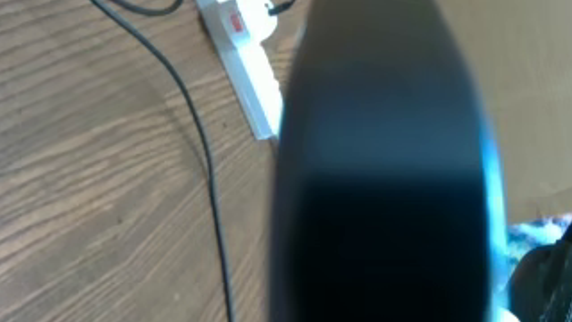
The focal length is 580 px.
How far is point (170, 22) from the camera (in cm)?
53.2
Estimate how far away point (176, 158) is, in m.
0.488
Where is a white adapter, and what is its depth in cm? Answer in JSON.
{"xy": [235, 11], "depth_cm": 56.7}
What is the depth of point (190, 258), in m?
0.471
